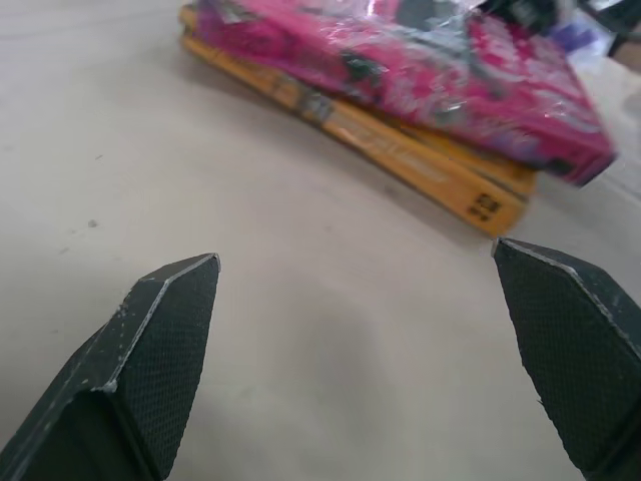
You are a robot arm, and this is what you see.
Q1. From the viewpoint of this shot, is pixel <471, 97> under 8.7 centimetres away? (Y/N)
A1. N

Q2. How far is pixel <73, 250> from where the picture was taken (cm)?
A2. approximately 14.2 centimetres

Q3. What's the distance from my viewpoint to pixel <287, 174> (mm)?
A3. approximately 208 millimetres

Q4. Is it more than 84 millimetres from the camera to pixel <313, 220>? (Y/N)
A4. Y

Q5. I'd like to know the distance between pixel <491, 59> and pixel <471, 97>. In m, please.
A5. approximately 0.058 metres

